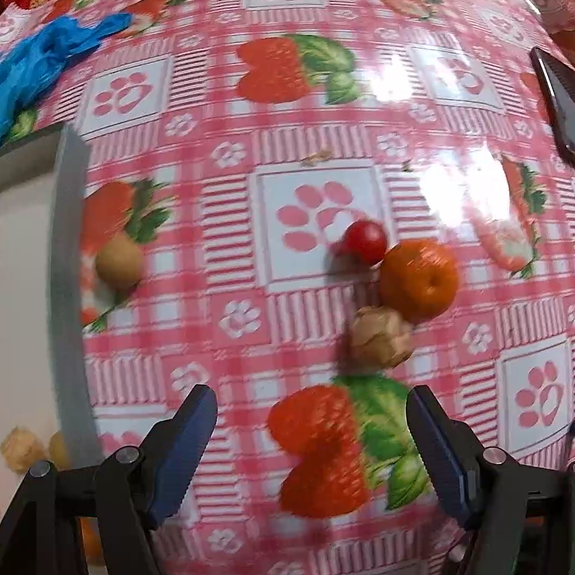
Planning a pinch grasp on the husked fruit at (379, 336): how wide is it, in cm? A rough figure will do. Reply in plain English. The width across the husked fruit at (379, 336) works out to 3 cm.
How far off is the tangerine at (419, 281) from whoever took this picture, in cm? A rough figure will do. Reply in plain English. Along the camera's viewing axis, the tangerine at (419, 281) is 14 cm out.
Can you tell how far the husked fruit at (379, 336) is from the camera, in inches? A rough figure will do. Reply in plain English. The estimated depth of the husked fruit at (379, 336) from the camera is 6 in.
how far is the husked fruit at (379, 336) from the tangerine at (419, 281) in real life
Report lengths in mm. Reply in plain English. distance from the tangerine at (419, 281) to the husked fruit at (379, 336) is roughly 30 mm
